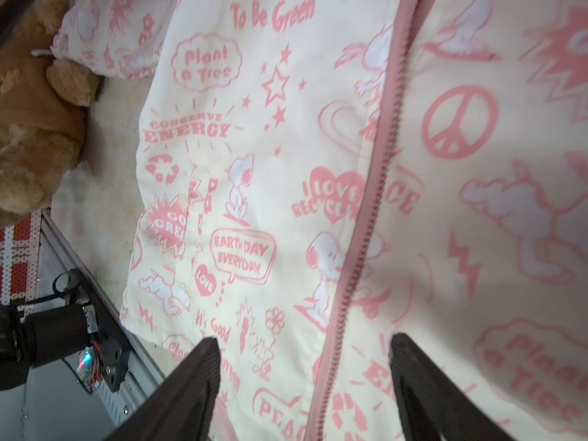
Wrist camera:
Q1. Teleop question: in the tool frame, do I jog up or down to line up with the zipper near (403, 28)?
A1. Shift up.

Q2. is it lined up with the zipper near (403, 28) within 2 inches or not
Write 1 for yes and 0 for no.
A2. 0

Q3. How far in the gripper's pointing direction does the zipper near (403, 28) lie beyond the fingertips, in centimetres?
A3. 8.6 centimetres ahead.

